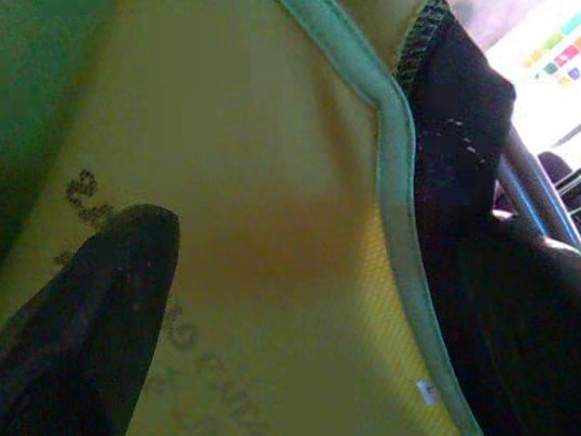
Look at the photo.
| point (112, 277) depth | 0.066 meters. |
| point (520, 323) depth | 0.076 meters. |
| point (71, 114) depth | 0.113 meters. |
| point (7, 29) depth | 0.092 meters. |
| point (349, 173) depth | 0.099 meters. |
